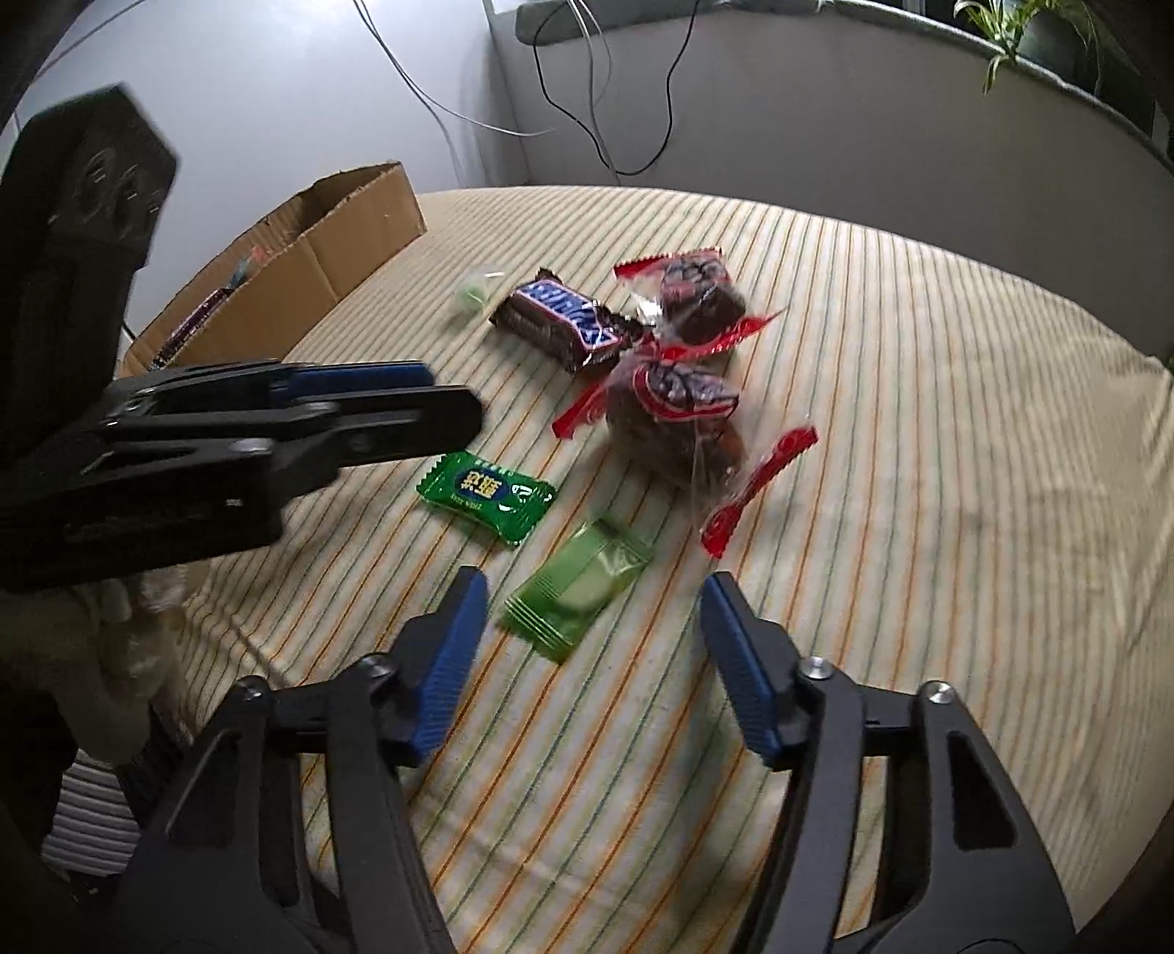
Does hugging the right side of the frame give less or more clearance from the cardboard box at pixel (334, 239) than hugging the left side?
More.

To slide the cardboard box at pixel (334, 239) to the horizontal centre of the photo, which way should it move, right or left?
Right.

